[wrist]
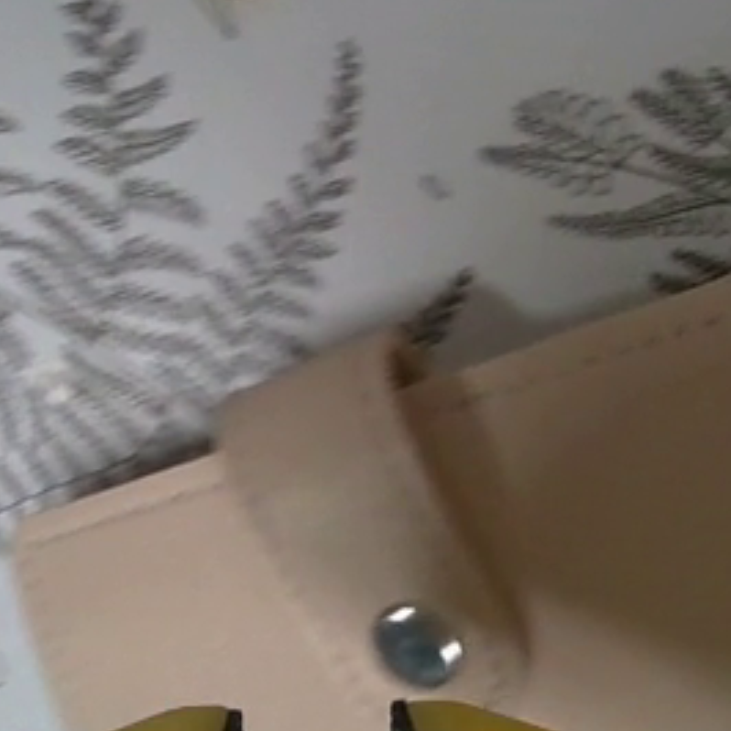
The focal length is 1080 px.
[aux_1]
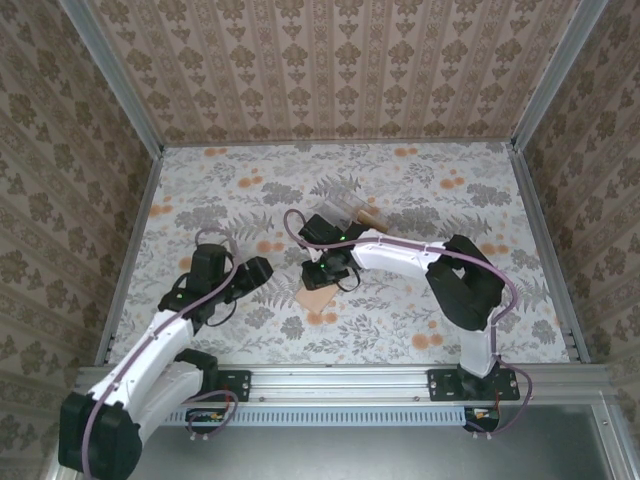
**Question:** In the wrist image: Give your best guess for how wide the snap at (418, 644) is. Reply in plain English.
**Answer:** Best guess: 0.4 inches.

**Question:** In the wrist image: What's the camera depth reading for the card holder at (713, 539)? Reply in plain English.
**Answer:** Its depth is about 4.2 inches.

